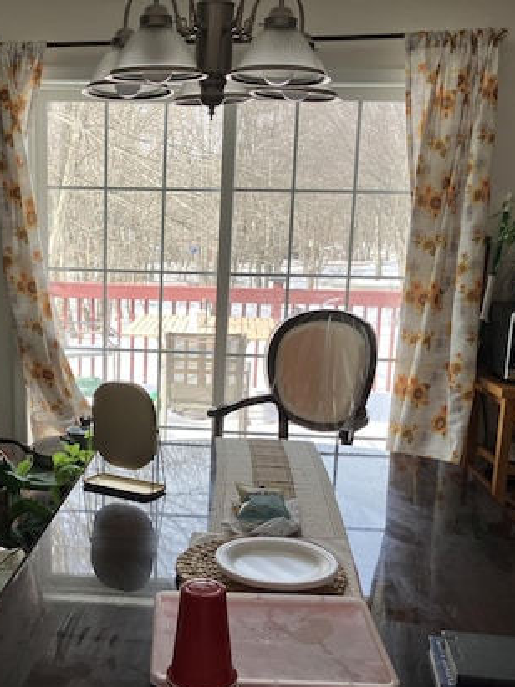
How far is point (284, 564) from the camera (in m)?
1.464
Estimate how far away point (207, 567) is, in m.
1.448
